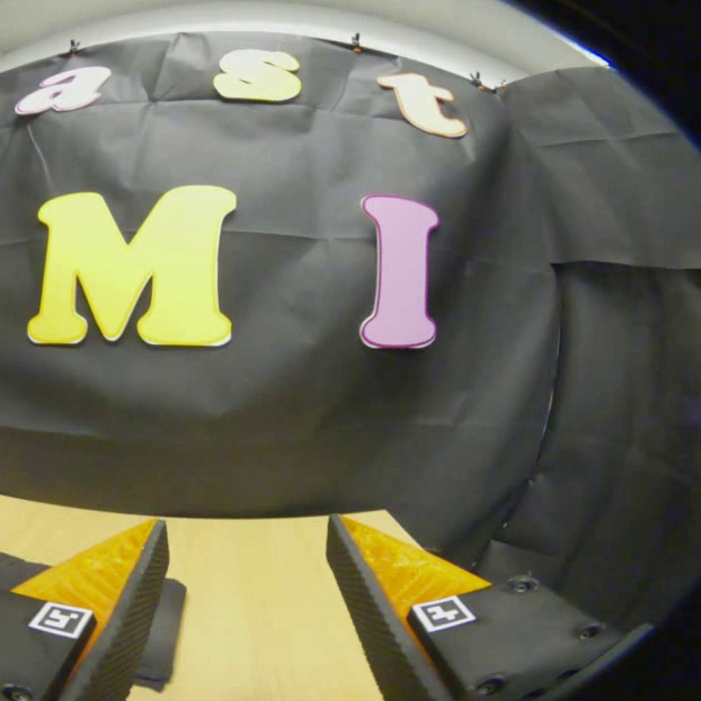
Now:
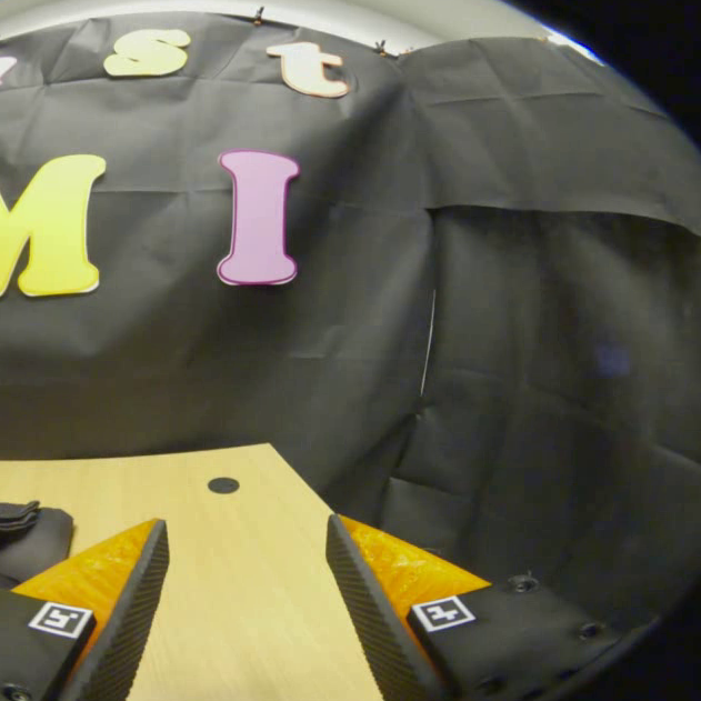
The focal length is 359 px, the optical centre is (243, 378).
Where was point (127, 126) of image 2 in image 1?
[250, 156]
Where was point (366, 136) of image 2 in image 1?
[492, 181]
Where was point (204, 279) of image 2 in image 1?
[347, 340]
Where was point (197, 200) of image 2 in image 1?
[337, 249]
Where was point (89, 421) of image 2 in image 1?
[207, 482]
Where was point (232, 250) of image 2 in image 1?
[376, 309]
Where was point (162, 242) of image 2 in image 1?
[302, 295]
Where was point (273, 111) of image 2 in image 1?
[401, 151]
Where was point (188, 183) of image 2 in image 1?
[326, 229]
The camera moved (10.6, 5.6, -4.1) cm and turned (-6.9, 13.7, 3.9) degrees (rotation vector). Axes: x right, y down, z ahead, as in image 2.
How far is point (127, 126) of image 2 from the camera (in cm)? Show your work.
In image 1: (250, 156)
Lens distortion: too large to triangulate
Depth ≈ 56.7 cm
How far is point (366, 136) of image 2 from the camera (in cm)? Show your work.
In image 1: (492, 181)
Lens distortion: too large to triangulate
Depth ≈ 73.5 cm
